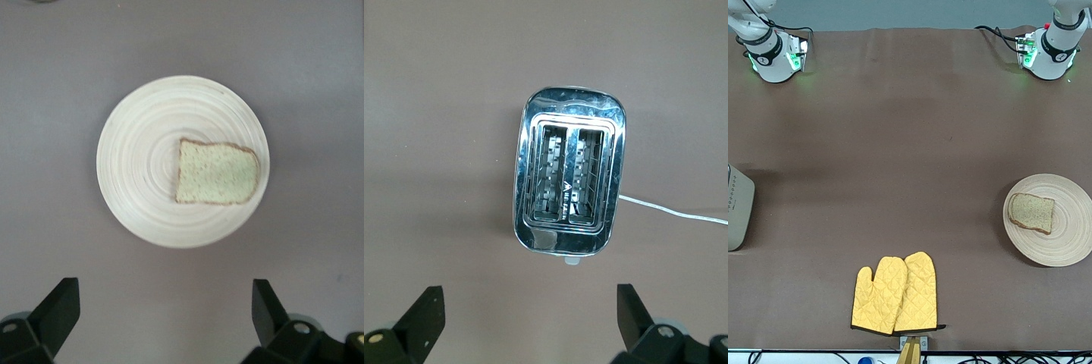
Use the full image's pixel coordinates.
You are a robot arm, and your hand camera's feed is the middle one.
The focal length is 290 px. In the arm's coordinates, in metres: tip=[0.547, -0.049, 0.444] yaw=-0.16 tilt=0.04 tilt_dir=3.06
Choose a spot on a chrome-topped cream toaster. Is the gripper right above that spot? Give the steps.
Chrome-topped cream toaster: pixel (568, 183)
Going straight down, the gripper lands at: (549, 192)
Error right in the image ≈ 0.032 m
Error up in the image ≈ 0.027 m
Image right, in the arm's axes = (cos(yaw), sin(yaw)) = (cos(-0.16), sin(-0.16)) = (0.987, -0.159)
Image up, in the arm's axes = (-sin(yaw), cos(yaw)) = (0.159, 0.987)
Move = error right × image right + error up × image up = 0.032 × (0.987, -0.159) + 0.027 × (0.159, 0.987) = (0.036, 0.022) m
New position = tip + move = (0.547, -0.049) + (0.036, 0.022) = (0.583, -0.027) m
Distance to move = √(0.036² + 0.022²) = 0.042 m
Lined up (within 0.02 m)? 0.042 ≥ 0.02, so no
